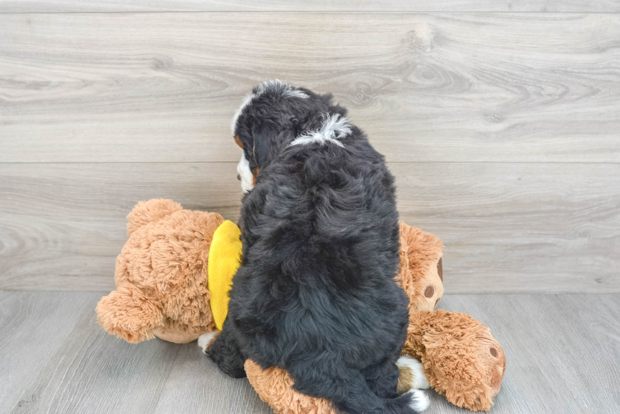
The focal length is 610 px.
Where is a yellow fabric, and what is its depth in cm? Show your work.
Location: (223, 268)
Endpoints: (216, 326), (228, 220)
Apparent size = sqrt((228 - 216)^2 + (326 - 220)^2) = 107 px
True size ≈ 12.5 cm
Depth = focal length * true size / apparent size = 610 * 12.5 / 107 = 71.3 cm
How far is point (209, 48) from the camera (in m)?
0.812
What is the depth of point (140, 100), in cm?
83.4
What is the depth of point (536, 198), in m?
0.871
